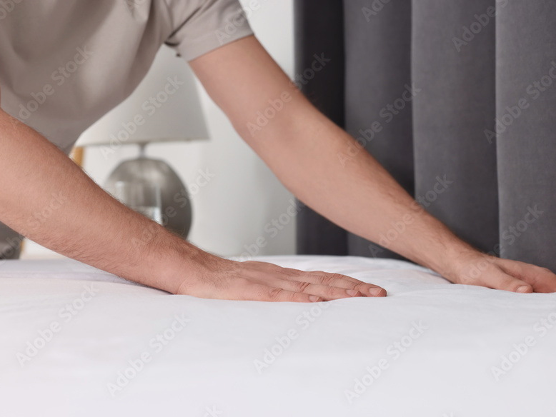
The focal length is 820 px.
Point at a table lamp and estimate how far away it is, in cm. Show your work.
Position in the image: (146, 126)
Edge pixels: (145, 213), (162, 46)
Size in pixels = √((162 − 145)² + (213 − 46)²) = 168 px
True size ≈ 35.8 cm
Depth = focal length × true size ÷ size in pixels = 820 × 35.8 ÷ 168 = 174.7 cm
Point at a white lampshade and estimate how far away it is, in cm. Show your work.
Position in the image: (164, 116)
Edge pixels: (78, 146), (195, 85)
Size in pixels = √((195 − 78)² + (146 − 85)²) = 132 px
True size ≈ 28.1 cm
Depth = focal length × true size ÷ size in pixels = 820 × 28.1 ÷ 132 = 174.6 cm
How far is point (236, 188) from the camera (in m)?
1.907
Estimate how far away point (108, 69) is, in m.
1.116
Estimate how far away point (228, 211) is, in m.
1.936
